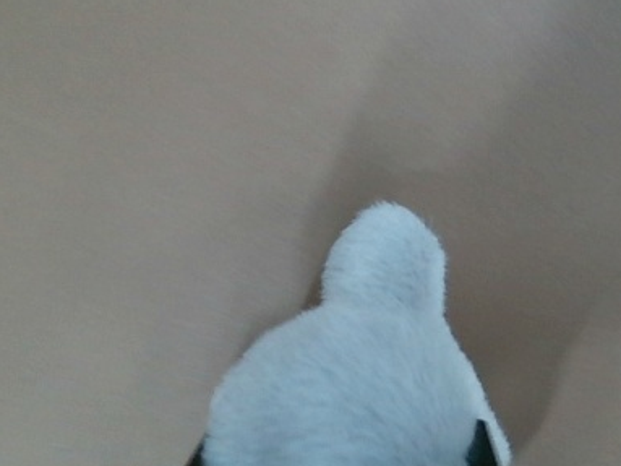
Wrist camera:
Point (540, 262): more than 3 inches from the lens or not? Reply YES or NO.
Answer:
YES
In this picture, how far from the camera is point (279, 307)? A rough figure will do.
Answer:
roughly 8 inches
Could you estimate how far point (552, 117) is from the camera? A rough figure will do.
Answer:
roughly 7 inches
